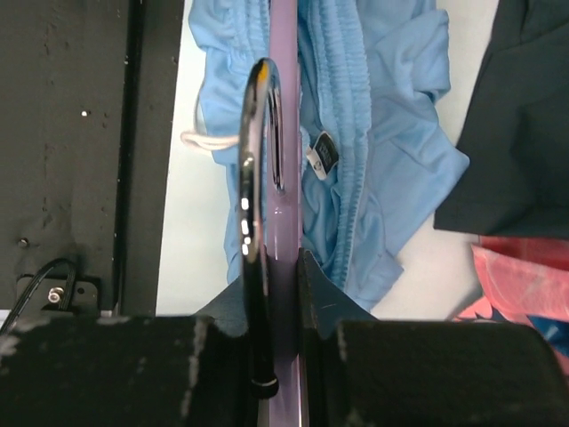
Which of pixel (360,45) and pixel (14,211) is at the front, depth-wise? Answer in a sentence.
Pixel (360,45) is in front.
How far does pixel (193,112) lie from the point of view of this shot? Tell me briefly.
Estimated at 31.2 centimeters.
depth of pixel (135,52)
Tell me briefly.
29.7 centimeters, roughly.
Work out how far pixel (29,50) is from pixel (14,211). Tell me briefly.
Roughly 13.6 centimeters.
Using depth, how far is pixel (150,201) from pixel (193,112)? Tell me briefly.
roughly 9.3 centimeters
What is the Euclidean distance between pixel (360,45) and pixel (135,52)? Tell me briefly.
19.1 centimeters or so.
